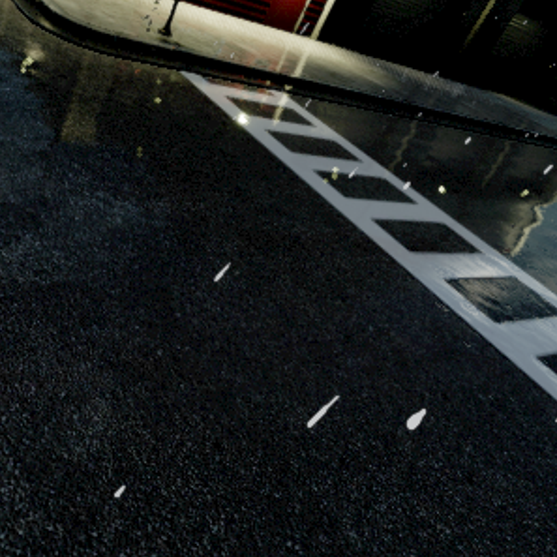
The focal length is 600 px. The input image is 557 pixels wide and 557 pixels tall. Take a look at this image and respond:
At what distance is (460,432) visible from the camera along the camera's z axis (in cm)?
572

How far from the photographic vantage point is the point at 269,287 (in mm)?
6237

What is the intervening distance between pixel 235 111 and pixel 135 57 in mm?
2206

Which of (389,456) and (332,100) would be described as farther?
(332,100)

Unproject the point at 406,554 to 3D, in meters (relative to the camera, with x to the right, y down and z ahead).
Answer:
(0.77, 1.77, 4.25)

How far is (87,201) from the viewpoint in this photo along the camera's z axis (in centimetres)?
597

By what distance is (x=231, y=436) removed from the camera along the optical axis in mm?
4306

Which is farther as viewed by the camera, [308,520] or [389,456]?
[389,456]

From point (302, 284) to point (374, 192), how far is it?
4216 millimetres

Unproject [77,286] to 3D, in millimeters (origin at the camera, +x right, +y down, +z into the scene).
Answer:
(-1687, 58, 4804)

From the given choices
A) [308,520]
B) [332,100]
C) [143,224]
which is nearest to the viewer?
[308,520]

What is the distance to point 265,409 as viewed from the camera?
185 inches

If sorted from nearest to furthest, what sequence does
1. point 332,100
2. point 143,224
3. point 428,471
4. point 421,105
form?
1. point 428,471
2. point 143,224
3. point 332,100
4. point 421,105

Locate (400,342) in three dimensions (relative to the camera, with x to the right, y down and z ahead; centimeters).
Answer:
(117, 63, 656)

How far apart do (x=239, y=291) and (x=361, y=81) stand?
13.1 m

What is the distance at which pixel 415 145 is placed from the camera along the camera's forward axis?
1461 centimetres

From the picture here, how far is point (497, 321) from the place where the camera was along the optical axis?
320 inches

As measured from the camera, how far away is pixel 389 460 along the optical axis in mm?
4936

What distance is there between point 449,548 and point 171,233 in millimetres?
3651

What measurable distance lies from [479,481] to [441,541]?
0.91 metres

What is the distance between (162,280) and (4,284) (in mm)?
1496

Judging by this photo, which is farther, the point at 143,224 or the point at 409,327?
the point at 409,327

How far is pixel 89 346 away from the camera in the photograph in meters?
4.31
